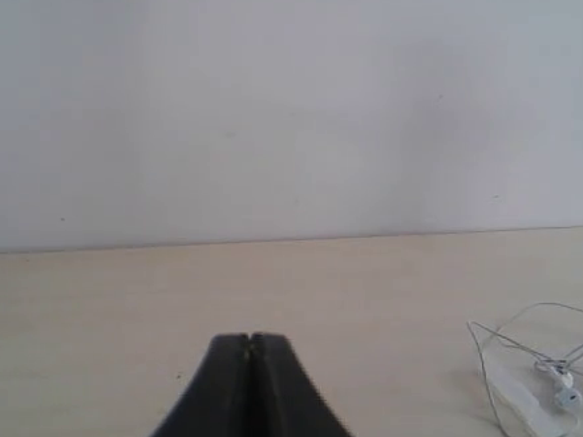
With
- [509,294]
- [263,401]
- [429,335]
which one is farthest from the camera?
[509,294]

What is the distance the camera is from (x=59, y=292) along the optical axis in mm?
593

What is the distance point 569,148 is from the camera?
0.80 m

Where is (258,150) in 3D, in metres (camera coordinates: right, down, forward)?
(-0.035, -0.072, 0.691)

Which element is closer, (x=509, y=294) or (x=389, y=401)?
(x=389, y=401)

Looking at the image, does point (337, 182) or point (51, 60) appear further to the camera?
point (337, 182)

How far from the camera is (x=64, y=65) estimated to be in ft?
1.99

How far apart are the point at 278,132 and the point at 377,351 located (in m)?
0.26

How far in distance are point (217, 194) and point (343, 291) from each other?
17.5 centimetres

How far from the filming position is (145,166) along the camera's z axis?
0.67 m

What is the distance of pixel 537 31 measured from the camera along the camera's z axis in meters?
0.72

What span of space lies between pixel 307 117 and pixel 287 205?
0.10 m

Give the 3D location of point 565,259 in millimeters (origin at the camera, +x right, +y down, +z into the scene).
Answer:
(299, 45, 744)

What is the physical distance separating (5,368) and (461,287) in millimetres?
424

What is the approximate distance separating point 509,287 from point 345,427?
29.2cm

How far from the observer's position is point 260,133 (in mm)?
683

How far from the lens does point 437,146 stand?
0.75 metres

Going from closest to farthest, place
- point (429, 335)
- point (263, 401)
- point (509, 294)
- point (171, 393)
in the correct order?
point (263, 401) < point (171, 393) < point (429, 335) < point (509, 294)

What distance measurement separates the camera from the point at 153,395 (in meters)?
0.47

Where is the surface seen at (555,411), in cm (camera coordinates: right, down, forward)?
(18.9, 13.8, 48.9)

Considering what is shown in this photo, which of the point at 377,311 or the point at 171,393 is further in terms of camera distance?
the point at 377,311

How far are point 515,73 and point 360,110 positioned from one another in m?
0.18

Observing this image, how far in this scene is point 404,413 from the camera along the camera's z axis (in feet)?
1.55
